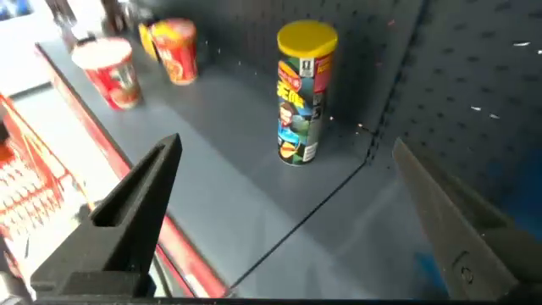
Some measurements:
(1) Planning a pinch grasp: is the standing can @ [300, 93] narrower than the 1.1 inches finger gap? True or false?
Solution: false
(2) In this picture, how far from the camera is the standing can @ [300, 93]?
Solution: 0.363 meters
